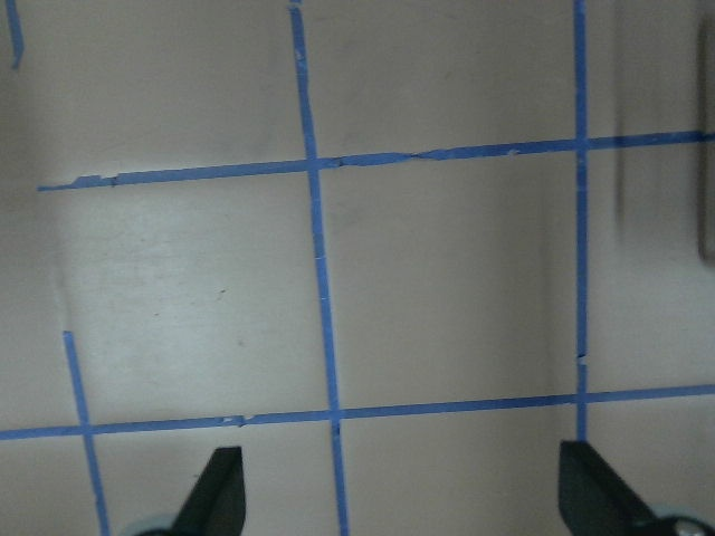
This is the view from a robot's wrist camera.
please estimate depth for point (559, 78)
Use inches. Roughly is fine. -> Approx. 18in.
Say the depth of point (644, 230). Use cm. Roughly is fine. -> Approx. 47cm.
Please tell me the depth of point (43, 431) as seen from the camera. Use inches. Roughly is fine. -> Approx. 20in.
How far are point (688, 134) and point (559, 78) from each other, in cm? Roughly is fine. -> Approx. 13cm.
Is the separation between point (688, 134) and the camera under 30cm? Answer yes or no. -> No.
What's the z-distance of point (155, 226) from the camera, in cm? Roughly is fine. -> Approx. 47cm.
